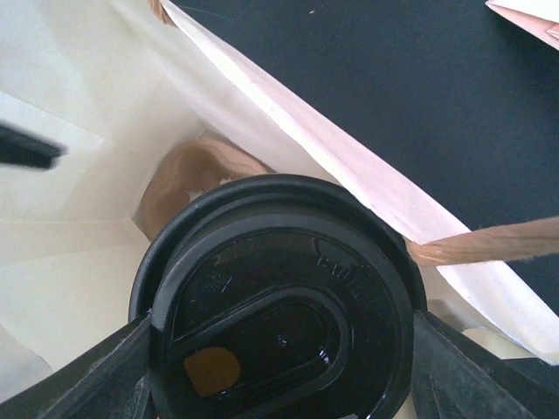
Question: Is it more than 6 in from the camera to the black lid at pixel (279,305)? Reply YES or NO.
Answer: NO

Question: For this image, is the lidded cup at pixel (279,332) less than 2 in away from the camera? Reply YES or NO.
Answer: NO

